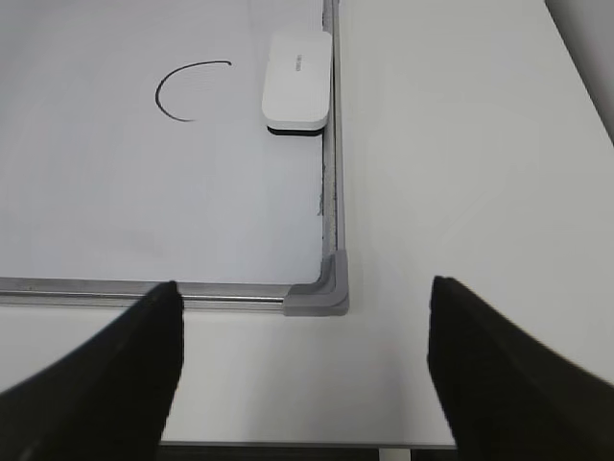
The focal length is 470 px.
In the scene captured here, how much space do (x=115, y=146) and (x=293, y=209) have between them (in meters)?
0.177

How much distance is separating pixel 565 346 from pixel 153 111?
1.307 ft

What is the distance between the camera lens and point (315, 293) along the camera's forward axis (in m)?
0.338

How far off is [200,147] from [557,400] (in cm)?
39.3

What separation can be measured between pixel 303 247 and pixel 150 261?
11.8 centimetres

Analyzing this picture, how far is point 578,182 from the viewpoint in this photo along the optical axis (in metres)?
0.411

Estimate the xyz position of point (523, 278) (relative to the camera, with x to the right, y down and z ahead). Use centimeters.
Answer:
(16.2, 4.9, 35.8)

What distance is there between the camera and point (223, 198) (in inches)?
15.56

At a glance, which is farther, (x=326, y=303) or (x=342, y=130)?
(x=342, y=130)

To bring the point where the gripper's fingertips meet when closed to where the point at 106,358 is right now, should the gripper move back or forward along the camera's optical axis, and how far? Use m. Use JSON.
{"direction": "back", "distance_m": 0.039}

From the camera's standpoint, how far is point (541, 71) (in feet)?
1.635

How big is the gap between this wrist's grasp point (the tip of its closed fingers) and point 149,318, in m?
0.040

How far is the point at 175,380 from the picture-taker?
4.45 inches

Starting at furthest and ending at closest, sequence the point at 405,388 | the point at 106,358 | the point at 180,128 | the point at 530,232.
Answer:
1. the point at 180,128
2. the point at 530,232
3. the point at 405,388
4. the point at 106,358

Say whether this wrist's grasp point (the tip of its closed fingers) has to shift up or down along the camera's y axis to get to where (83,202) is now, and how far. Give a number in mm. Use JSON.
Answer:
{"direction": "up", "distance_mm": 34}

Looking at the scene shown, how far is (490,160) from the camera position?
42.6cm

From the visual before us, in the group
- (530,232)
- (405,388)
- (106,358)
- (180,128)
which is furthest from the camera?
(180,128)

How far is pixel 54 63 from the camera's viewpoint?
0.497 metres

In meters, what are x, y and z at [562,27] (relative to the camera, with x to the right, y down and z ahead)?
(0.299, -0.219, 0.561)

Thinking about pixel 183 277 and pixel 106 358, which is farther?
pixel 183 277

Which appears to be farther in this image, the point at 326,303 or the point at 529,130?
the point at 529,130

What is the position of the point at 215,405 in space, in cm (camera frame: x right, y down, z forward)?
(-6.1, 12.4, 30.6)

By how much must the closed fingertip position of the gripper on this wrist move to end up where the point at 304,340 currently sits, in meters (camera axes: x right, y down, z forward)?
(-0.002, 0.064, 0.210)

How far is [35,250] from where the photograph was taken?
0.366 metres

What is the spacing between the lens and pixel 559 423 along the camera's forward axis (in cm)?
6.5

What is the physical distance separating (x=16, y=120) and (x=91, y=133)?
7.7cm

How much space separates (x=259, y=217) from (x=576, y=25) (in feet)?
1.416
